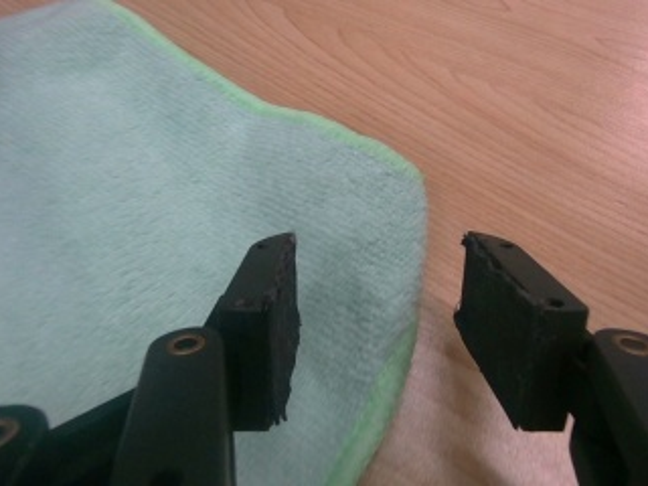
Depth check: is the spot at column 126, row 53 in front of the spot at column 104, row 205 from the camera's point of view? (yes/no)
No
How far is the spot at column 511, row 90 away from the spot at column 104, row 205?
About 5.9 in
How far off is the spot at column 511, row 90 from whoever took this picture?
About 6.3 in
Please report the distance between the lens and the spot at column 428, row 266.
About 5.0 in
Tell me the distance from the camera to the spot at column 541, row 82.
About 6.4 in
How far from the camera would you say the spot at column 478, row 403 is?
About 4.2 in
